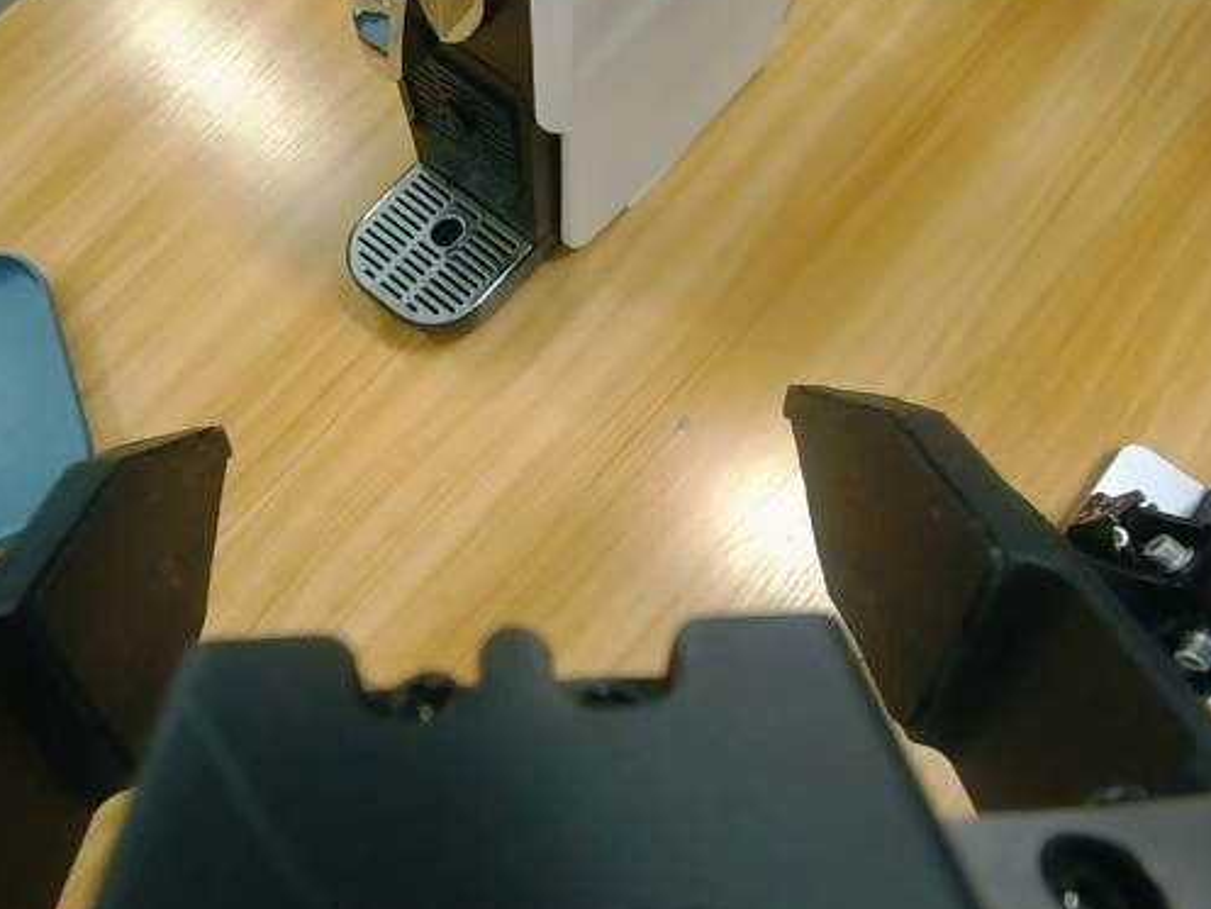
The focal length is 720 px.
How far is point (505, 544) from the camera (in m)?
0.359
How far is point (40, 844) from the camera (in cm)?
7.7
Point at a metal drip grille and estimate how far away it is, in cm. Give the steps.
Location: (432, 252)
Edges: (391, 311), (472, 203)
Apparent size = sqrt((472 - 391)^2 + (311 - 203)^2) = 135 px
Real size ≈ 7.3 cm
Distance = focal length * real size / apparent size = 720 * 7.3 / 135 = 38.9 cm
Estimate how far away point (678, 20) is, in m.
0.305
